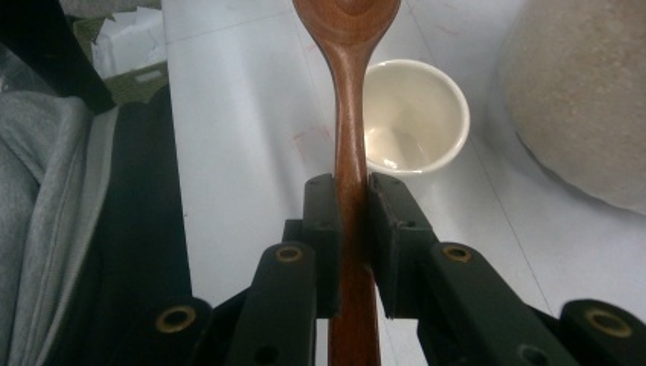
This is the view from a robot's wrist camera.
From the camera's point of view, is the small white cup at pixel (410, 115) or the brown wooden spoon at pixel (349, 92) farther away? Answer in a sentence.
In terms of distance to the camera, between the brown wooden spoon at pixel (349, 92) and the small white cup at pixel (410, 115) the larger belongs to the small white cup.
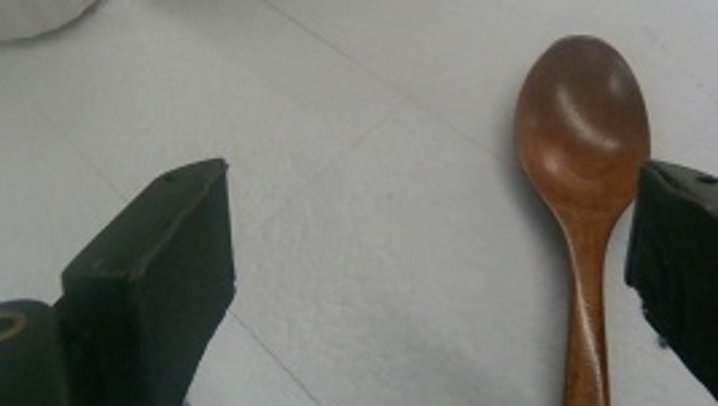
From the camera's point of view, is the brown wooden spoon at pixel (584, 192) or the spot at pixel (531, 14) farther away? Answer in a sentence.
In terms of distance to the camera, between the spot at pixel (531, 14) and the brown wooden spoon at pixel (584, 192) the larger belongs to the spot at pixel (531, 14).
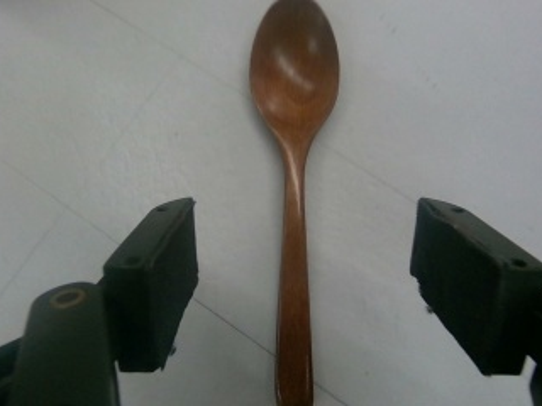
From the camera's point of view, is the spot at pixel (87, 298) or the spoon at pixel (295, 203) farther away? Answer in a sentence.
In terms of distance to the camera, between the spoon at pixel (295, 203) and the spot at pixel (87, 298) the larger belongs to the spoon at pixel (295, 203).
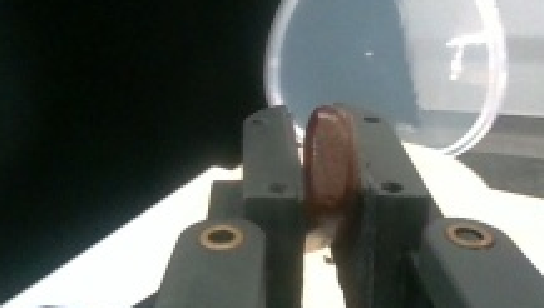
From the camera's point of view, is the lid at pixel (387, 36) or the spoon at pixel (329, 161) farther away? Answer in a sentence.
In terms of distance to the camera, between the spoon at pixel (329, 161) and the lid at pixel (387, 36) the larger belongs to the lid.
